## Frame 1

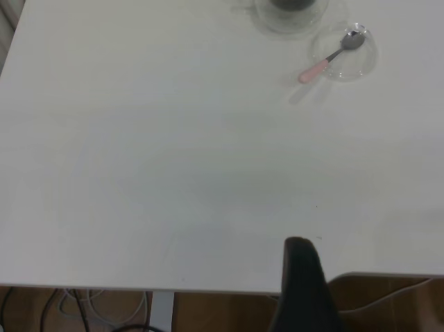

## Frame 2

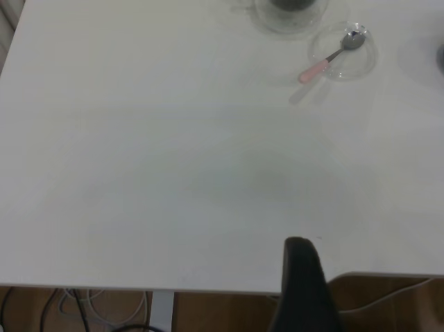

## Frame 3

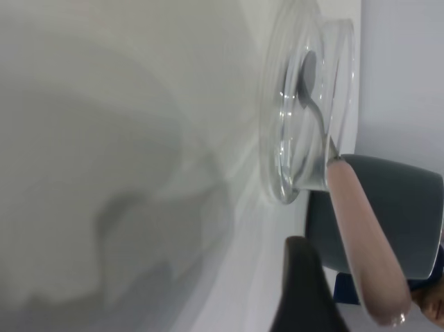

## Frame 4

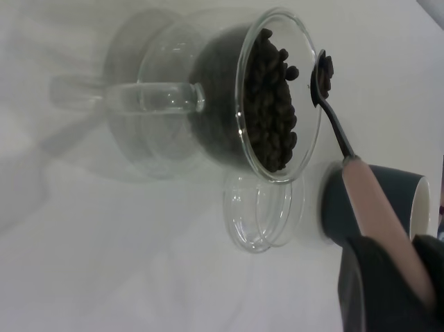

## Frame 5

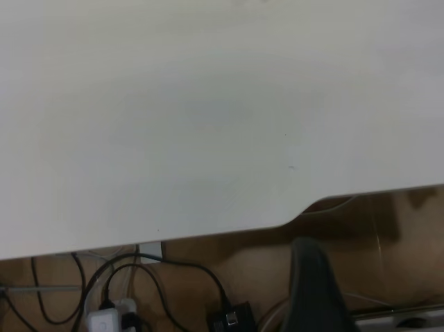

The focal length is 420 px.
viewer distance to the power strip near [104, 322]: 108.5 centimeters
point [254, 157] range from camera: 45.7 centimeters
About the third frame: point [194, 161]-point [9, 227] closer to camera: point [9, 227]
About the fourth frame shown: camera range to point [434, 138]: 86.9 centimeters
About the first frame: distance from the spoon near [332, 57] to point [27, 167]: 41.1 centimeters
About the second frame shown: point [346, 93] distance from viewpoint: 54.8 centimeters
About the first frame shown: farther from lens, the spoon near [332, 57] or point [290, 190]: the spoon near [332, 57]
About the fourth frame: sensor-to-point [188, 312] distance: 30.2 centimeters
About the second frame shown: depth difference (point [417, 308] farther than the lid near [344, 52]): 58.1 centimeters
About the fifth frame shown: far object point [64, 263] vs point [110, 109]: point [64, 263]
